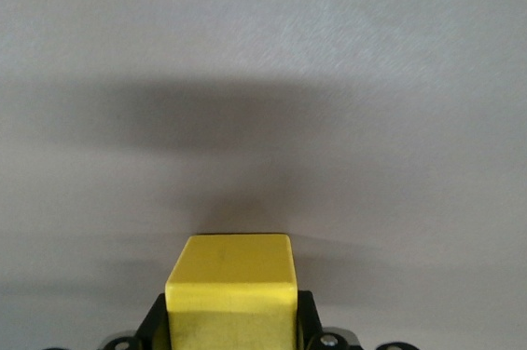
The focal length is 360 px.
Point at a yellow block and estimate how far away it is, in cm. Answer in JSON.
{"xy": [230, 288], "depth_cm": 13.4}
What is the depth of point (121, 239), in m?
0.183
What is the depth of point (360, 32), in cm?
15.3
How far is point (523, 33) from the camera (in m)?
0.150
